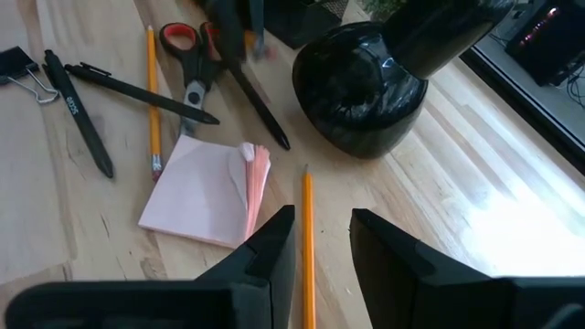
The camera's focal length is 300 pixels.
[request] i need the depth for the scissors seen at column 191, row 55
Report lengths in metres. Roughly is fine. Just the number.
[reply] 0.29
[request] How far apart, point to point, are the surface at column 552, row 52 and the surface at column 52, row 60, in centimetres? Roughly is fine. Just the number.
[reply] 289
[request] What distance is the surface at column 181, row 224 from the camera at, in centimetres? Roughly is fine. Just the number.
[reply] 20
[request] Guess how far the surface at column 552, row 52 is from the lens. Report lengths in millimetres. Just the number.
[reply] 2135
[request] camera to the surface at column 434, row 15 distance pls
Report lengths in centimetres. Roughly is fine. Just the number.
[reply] 19
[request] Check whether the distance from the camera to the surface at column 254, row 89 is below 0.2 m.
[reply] no
